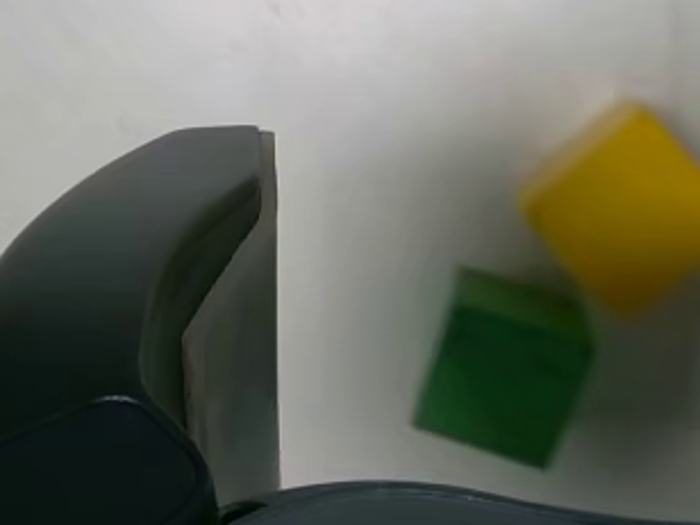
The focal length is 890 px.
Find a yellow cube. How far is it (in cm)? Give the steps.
Location: (630, 214)
Edges: (566, 265), (689, 157)
Apparent size = sqrt((689 - 566)**2 + (265 - 157)**2) = 164 px
Actual size ~ 4.1 cm
Distance = focal length * actual size / apparent size = 890 * 4.1 / 164 = 22.2 cm
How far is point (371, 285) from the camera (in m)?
0.283
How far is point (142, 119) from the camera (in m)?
0.290
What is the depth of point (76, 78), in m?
0.292
